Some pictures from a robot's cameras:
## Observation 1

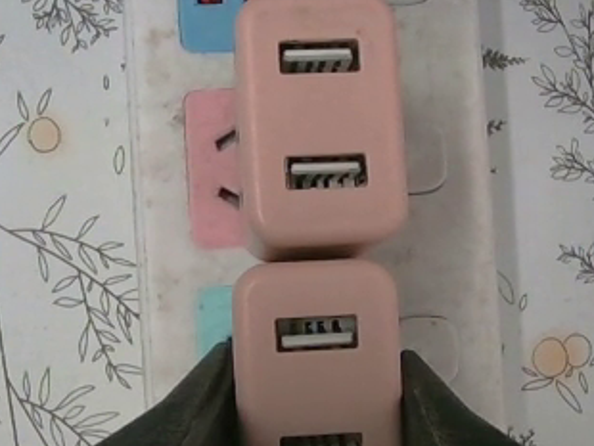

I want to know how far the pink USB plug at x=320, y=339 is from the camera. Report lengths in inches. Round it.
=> Depth: 5 in.
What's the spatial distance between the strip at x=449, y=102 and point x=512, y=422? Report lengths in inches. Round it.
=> I get 3 in.
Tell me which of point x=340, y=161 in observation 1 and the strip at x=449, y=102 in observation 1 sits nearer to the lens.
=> I'd say point x=340, y=161 in observation 1.
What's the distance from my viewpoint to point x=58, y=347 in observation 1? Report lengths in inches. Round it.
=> Approximately 7 in.
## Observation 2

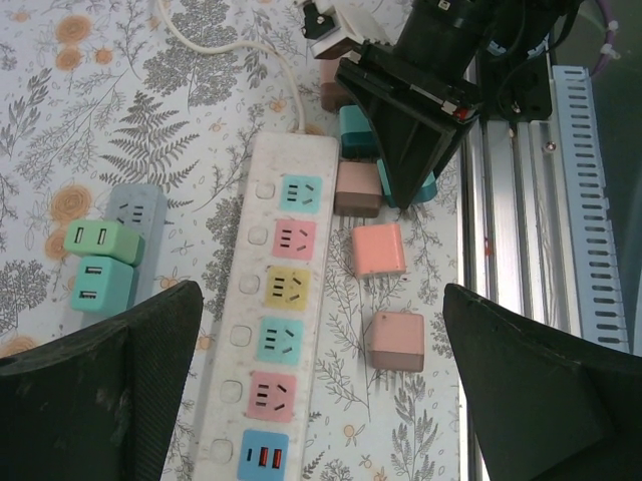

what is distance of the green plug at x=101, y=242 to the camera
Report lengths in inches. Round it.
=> Approximately 11 in.
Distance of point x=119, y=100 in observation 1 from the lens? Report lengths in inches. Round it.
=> Maybe 8 in.
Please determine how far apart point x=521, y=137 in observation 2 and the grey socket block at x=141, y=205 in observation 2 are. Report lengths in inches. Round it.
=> ~15 in
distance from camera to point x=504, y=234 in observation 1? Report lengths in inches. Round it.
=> 8 in, roughly.
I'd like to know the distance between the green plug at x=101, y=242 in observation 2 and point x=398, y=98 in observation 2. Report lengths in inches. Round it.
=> They're about 10 in apart.
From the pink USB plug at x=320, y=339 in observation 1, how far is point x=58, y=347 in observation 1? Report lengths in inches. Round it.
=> Best guess: 4 in.
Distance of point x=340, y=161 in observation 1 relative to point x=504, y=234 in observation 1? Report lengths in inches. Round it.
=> My estimate is 4 in.
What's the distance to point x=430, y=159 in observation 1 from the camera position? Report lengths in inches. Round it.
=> Roughly 6 in from the viewpoint.
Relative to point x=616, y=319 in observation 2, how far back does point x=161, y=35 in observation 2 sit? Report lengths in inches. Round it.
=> Approximately 4 in.
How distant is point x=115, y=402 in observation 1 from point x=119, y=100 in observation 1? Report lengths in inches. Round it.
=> Around 3 in.
